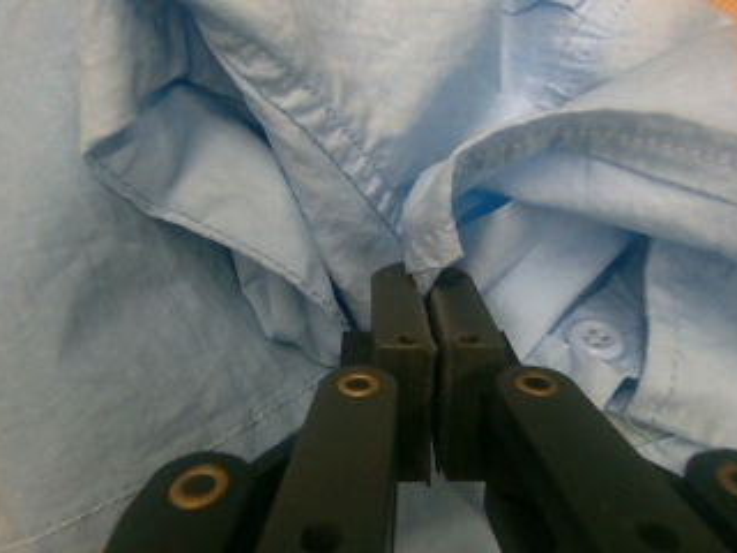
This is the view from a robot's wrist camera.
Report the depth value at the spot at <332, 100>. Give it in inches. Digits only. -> 3.7
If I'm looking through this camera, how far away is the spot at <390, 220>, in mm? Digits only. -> 102
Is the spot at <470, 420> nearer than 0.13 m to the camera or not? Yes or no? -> yes
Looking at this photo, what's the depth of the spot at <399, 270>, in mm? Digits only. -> 103
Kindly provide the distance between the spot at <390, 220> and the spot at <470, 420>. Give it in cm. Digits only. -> 4.5
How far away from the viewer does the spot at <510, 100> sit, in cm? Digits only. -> 10.8
